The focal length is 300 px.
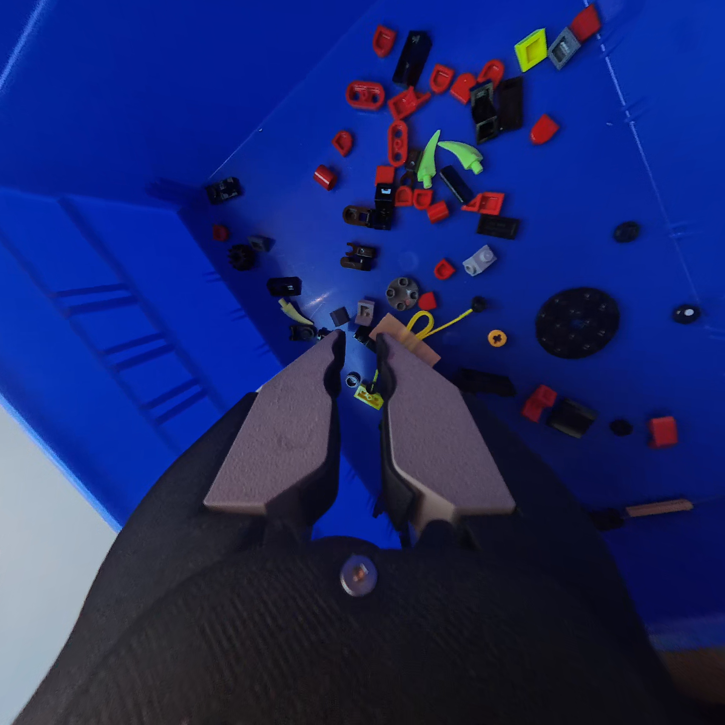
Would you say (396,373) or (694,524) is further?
(694,524)

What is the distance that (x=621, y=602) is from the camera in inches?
1.97

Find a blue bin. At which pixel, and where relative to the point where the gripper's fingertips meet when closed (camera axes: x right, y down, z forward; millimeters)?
(118, 118), offset (-84, -69, -48)

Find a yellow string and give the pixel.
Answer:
[431,332]

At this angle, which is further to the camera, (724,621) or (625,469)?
(625,469)

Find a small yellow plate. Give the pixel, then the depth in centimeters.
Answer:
(369, 397), 16.9 centimeters

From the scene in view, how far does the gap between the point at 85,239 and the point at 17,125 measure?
0.116 ft

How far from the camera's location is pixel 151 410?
0.113m

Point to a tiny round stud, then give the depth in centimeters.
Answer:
(353, 380), 17.2 centimeters

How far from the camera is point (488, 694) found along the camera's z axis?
0.127ft

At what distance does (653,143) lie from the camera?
0.355ft

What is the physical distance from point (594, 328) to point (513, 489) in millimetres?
104

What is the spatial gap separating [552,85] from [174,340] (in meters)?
0.178

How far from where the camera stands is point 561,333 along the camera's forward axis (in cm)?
13.7

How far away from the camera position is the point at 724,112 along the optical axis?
9.2 centimetres

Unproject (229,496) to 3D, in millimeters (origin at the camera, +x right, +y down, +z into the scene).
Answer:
(-29, 29, 65)

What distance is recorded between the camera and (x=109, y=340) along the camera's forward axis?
4.34 inches

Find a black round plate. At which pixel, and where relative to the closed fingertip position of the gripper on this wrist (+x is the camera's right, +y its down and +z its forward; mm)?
(576, 322), offset (95, -3, -18)

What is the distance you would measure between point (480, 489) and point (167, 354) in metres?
0.126

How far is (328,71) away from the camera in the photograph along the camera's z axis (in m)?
0.126

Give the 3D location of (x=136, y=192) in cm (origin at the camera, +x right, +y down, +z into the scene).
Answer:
(-10.1, -7.6, 13.6)

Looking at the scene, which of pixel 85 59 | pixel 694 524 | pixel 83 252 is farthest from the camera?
pixel 694 524
